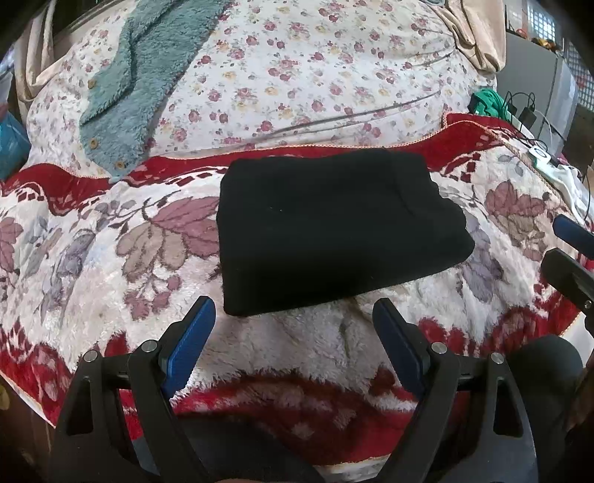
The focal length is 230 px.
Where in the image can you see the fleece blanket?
[93, 260]

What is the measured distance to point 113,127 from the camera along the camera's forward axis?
351 mm

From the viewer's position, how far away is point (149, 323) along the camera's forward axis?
153 mm

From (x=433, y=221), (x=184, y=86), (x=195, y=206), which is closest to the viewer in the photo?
(x=433, y=221)

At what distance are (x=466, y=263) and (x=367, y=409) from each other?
186mm

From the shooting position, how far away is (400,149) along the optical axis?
0.460m

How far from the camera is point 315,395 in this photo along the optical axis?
0.135 m

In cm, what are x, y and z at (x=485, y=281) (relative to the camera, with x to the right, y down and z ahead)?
(21.9, 4.3, 19.1)

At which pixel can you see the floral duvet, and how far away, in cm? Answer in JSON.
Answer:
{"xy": [316, 74], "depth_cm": 40.7}

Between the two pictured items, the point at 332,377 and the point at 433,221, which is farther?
the point at 433,221

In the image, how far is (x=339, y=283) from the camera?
16.0cm

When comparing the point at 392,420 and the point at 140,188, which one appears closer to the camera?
the point at 392,420

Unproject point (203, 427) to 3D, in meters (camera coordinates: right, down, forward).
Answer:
(-0.066, 0.135, 0.117)

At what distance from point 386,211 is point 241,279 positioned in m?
0.124

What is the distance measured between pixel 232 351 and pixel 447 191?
387 mm

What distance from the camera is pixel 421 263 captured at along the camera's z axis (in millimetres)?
173

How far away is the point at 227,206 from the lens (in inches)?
7.03

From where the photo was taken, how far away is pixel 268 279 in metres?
0.147

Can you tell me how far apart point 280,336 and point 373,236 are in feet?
0.331

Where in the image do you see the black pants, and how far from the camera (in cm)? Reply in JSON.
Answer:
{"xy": [334, 230], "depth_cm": 16.2}
